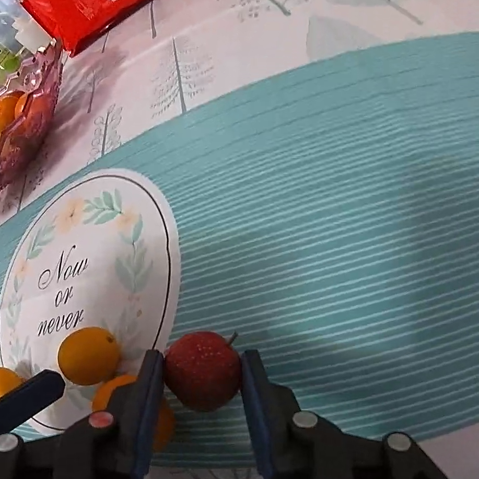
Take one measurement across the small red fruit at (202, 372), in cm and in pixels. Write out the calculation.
Physical span: about 3.0 cm
Endpoints: (202, 331), (202, 411)
Span in pixels = 411 - 331 = 80 px
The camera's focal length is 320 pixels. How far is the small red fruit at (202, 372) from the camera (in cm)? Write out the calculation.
Depth = focal length * physical span / span in pixels = 320 * 3.0 / 80 = 12.0 cm
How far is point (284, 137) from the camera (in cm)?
16.8
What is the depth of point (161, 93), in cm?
24.1
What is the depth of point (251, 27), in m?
0.221
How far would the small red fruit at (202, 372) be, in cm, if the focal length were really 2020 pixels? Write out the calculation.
Depth = focal length * physical span / span in pixels = 2020 * 3.0 / 80 = 75.8 cm
